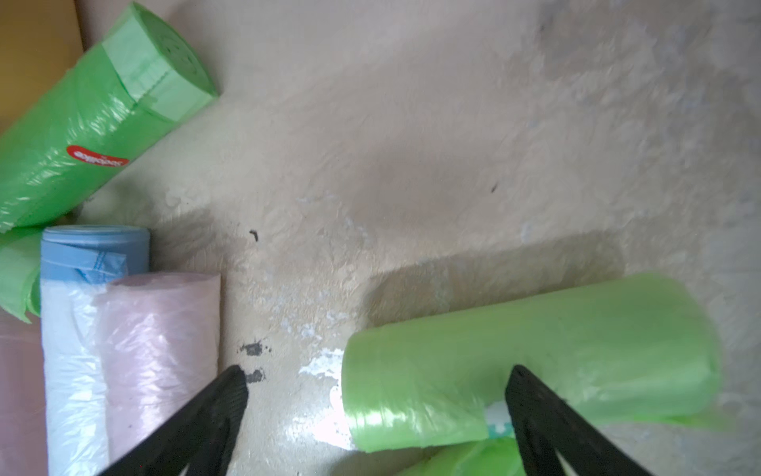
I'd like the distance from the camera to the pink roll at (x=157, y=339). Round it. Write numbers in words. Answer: Thirteen centimetres
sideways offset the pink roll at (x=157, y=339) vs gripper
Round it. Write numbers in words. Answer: Eleven centimetres left
